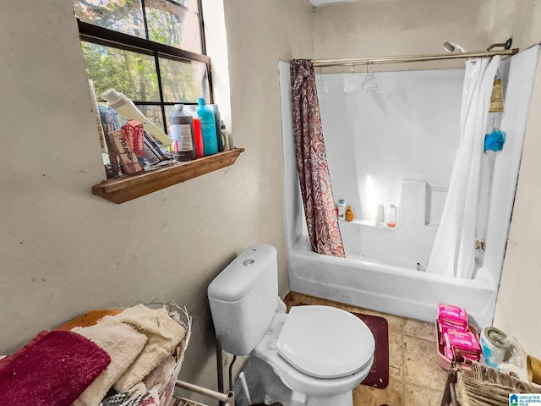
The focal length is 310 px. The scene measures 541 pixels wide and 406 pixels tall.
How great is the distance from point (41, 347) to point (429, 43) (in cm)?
281

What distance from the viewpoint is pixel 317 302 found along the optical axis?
2381mm

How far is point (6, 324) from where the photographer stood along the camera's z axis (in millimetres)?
702

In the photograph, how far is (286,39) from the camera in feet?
6.63

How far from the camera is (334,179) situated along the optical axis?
298 cm

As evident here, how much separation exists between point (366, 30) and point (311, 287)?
6.80 ft

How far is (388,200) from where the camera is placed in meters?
2.83

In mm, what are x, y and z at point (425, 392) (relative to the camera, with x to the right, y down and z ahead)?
(843, 1031, 1675)

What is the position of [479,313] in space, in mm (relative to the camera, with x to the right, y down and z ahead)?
(1353, 714, 1993)

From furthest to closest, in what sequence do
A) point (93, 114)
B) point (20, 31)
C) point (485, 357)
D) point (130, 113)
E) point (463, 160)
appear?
point (463, 160), point (485, 357), point (130, 113), point (93, 114), point (20, 31)

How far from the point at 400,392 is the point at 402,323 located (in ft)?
1.83

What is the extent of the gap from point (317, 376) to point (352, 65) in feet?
7.48

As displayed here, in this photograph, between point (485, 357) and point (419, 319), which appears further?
point (419, 319)

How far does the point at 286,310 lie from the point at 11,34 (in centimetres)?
210

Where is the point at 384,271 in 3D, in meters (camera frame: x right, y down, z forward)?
(0.79, 0.48, 2.15)

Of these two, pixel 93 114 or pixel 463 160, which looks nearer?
pixel 93 114

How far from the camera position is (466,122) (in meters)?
1.96

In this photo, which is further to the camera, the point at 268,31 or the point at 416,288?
the point at 416,288

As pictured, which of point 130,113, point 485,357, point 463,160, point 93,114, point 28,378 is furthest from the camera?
point 463,160

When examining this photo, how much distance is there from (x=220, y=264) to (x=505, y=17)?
90.9 inches

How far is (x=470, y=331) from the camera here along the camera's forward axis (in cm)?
190

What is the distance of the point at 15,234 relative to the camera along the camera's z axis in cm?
70

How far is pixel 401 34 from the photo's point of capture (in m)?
2.37
